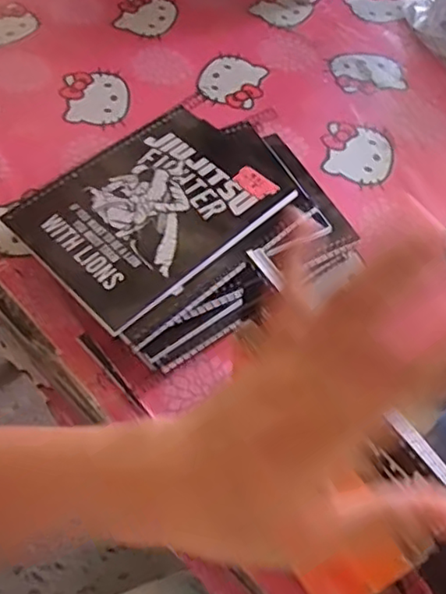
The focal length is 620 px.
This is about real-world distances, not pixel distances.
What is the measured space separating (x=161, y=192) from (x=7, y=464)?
0.903ft

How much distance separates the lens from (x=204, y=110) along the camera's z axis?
1.922 feet

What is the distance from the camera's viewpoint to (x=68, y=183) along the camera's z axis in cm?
51.3

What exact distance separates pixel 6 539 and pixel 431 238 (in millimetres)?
414

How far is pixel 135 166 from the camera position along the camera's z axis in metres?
0.528

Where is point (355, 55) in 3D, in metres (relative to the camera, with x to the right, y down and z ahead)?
(0.154, -0.282, 0.689)

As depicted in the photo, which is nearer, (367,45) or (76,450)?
(76,450)

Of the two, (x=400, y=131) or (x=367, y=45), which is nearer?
(x=400, y=131)

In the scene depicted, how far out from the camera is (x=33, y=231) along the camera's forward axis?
1.607ft

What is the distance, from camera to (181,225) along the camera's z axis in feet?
1.629

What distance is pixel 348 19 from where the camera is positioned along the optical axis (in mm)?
729

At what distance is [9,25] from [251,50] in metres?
0.283

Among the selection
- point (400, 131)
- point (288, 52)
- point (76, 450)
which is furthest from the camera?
point (288, 52)

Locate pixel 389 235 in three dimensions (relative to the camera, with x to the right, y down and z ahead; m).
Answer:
(0.151, -0.057, 0.545)

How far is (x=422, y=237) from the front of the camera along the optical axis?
1.792 ft

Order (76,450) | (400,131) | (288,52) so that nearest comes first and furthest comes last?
(76,450)
(400,131)
(288,52)

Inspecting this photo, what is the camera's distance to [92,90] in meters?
0.647

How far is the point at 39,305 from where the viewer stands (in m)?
0.495

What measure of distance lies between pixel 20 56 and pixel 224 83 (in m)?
0.230

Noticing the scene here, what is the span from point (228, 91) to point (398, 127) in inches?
7.27

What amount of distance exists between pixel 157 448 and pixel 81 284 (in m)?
0.236

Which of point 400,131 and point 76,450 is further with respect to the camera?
point 400,131

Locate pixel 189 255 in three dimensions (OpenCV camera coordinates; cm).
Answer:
(-2.5, -3.4, 47.8)
